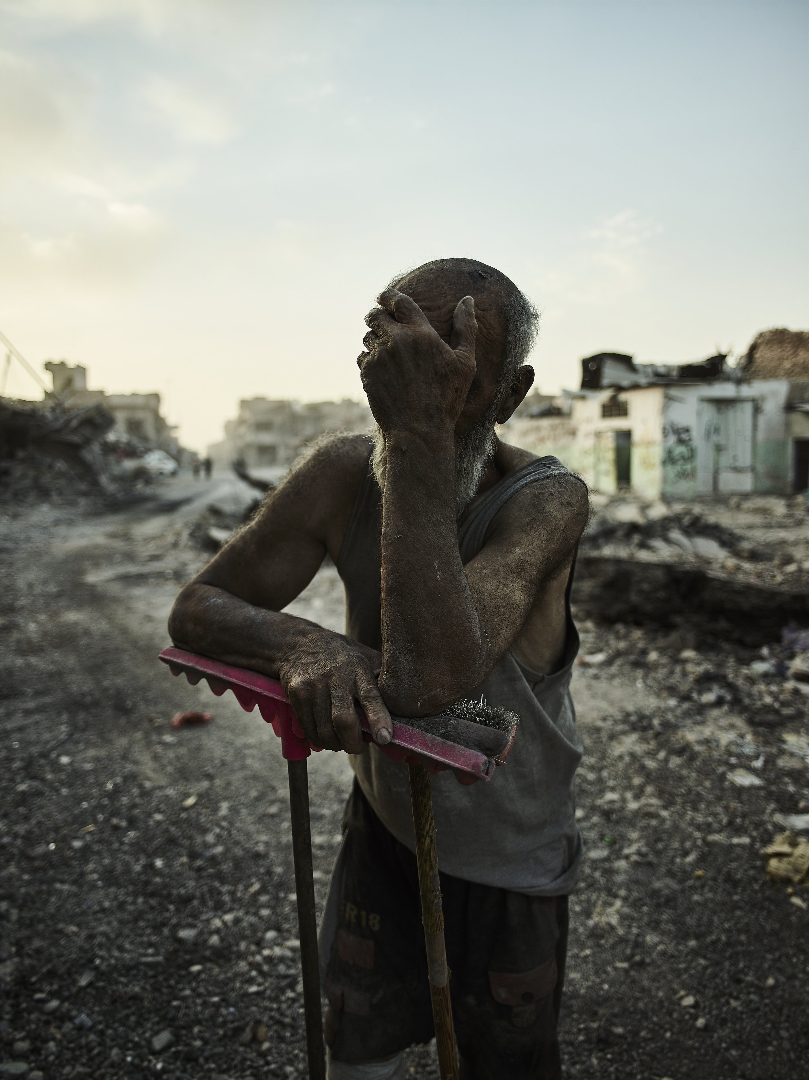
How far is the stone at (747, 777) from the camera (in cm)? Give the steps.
Edges: (728, 771), (760, 786)
Actual size ≈ 19.4 cm
Size in the image = √((760 − 728)² + (786 − 771)²) = 35 px
Focal length ≈ 620 px
Depth = focal length × actual size / size in the image = 620 × 19.4 / 35 = 343.7 cm
